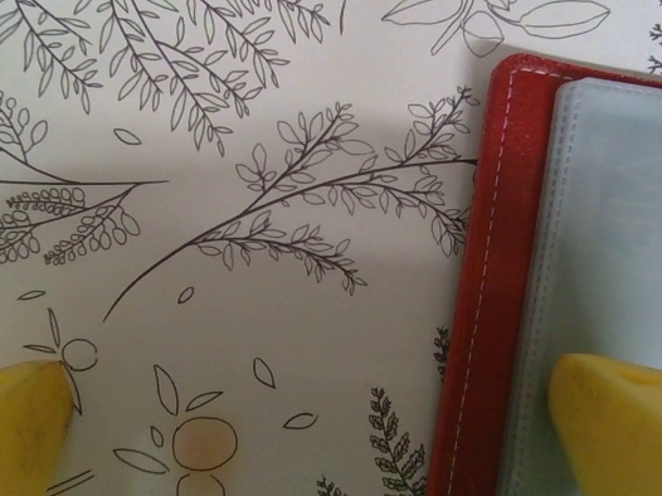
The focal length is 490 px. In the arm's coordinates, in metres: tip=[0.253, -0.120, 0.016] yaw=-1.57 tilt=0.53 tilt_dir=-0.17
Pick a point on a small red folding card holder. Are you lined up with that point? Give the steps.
Small red folding card holder: at (526, 81)
Spot straight below the gripper: (306, 372)
Offset right in the image ≈ 0.043 m
Offset up in the image ≈ 0.057 m
Image right, in the arm's axes = (cos(yaw), sin(yaw)) = (cos(-1.57), sin(-1.57)) = (0.001, -1.000)
Image up, in the arm's axes = (-sin(yaw), cos(yaw)) = (1.000, 0.001)
Move = offset right × image right + offset up × image up = 0.043 × (0.001, -1.000) + 0.057 × (1.000, 0.001) = (0.057, -0.043) m
Target = tip + move = (0.253, -0.120) + (0.057, -0.043) = (0.310, -0.163) m
Distance to move = √(0.057² + (-0.043)²) = 0.071 m
Lined up (within 0.02 m)? 0.071 ≥ 0.02, so no
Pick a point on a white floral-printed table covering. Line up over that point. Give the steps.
White floral-printed table covering: at (188, 117)
Spot straight below the gripper: (306, 372)
Offset right in the image ≈ -0.024 m
Offset up in the image ≈ 0.052 m
Image right, in the arm's axes = (cos(yaw), sin(yaw)) = (cos(-1.57), sin(-1.57)) = (0.001, -1.000)
Image up, in the arm's axes = (-sin(yaw), cos(yaw)) = (1.000, 0.001)
Move = offset right × image right + offset up × image up = -0.024 × (0.001, -1.000) + 0.052 × (1.000, 0.001) = (0.052, 0.024) m
Target = tip + move = (0.253, -0.120) + (0.052, 0.024) = (0.305, -0.096) m
Distance to move = √(0.052² + 0.024²) = 0.057 m
Lined up before moving (within 0.02 m)? 0.057 ≥ 0.02, so no
